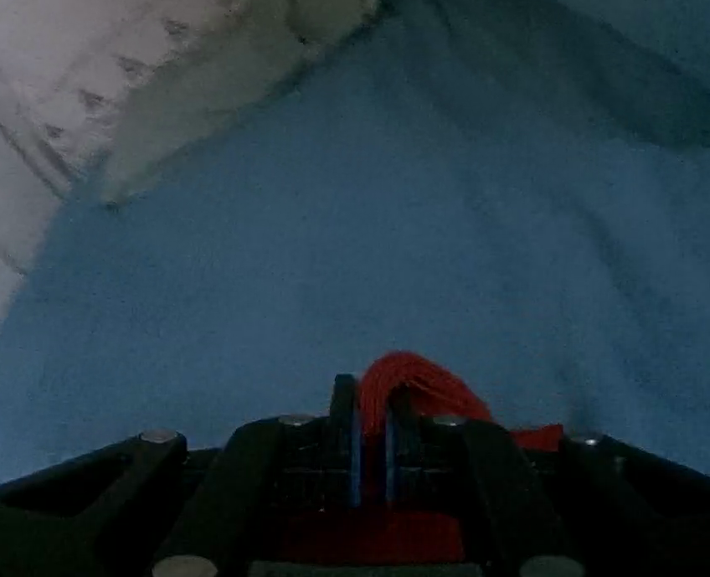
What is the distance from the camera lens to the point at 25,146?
63.54 inches

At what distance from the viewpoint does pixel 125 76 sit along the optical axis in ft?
4.92

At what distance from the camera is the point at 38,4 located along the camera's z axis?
1.41 metres

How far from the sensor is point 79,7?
1414 millimetres

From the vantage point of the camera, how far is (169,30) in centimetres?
144.3

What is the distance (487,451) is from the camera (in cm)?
8.9

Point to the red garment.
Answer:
[416, 381]
